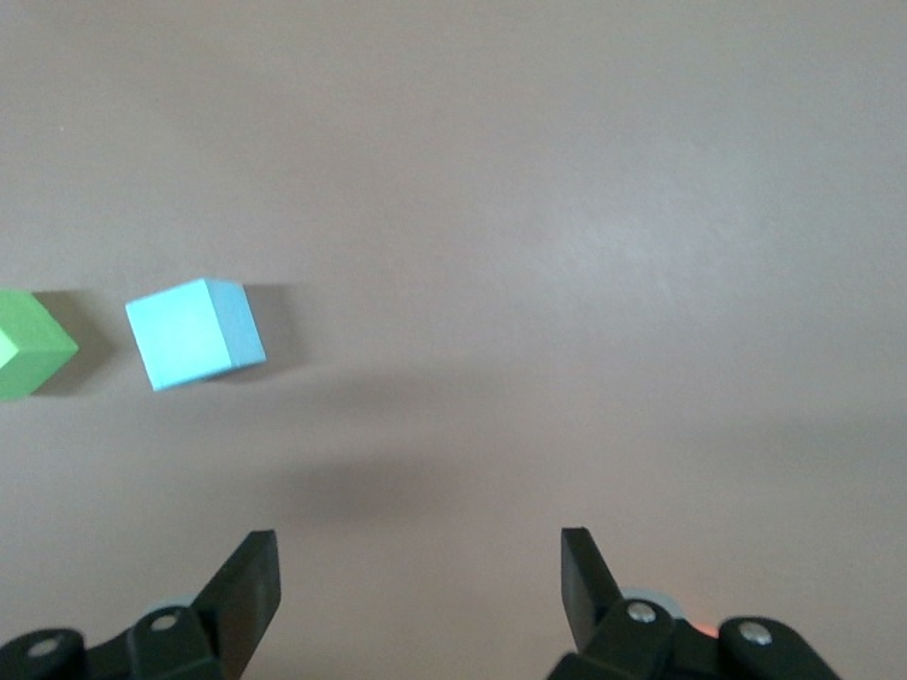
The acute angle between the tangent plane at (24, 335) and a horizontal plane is 88°.
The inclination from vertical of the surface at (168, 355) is 88°.
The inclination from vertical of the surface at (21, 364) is 3°.
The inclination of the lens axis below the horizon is 85°.
